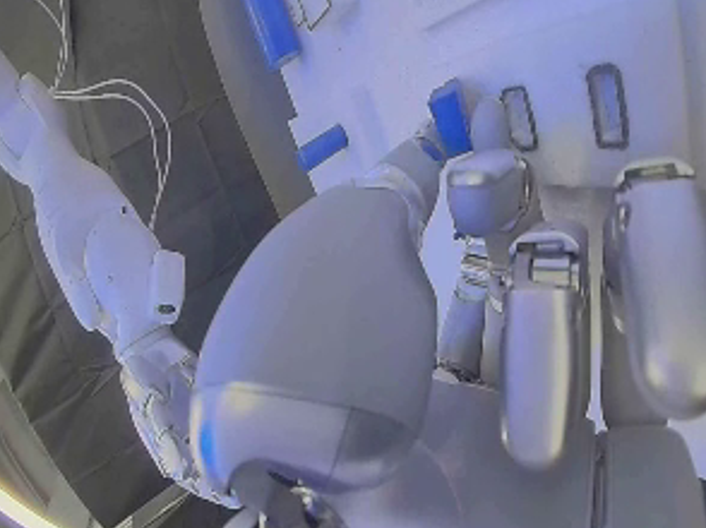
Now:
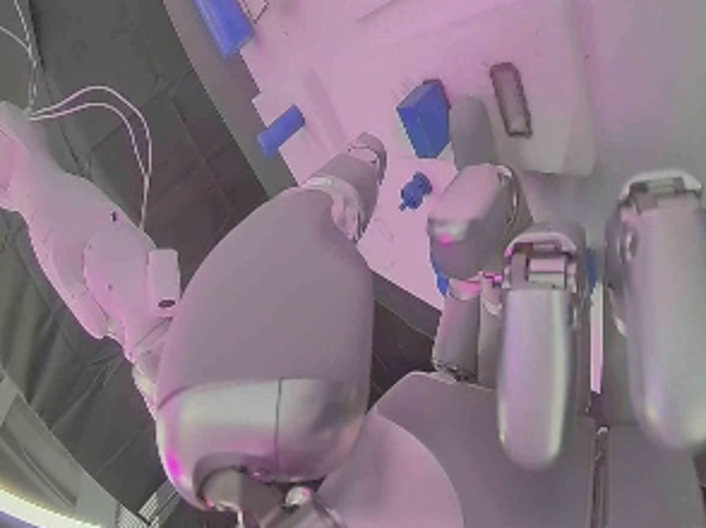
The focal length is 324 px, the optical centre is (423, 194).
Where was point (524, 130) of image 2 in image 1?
[619, 141]
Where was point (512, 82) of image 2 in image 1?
[612, 87]
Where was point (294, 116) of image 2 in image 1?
[336, 135]
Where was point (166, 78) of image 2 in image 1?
[196, 100]
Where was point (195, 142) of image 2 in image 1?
[217, 170]
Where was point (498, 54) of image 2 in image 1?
[595, 56]
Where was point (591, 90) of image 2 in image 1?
[689, 99]
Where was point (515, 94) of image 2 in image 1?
[613, 100]
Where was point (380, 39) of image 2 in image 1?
[453, 49]
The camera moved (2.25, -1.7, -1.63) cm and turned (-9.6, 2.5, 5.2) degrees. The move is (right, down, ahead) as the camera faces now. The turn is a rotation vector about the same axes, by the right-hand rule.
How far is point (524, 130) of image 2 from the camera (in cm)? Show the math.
Match in image 1: (619, 141)
Lens distortion: too large to triangulate
Depth: about 11.2 cm
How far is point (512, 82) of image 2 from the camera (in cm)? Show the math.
Match in image 1: (612, 87)
Lens distortion: too large to triangulate
Depth: about 10.4 cm
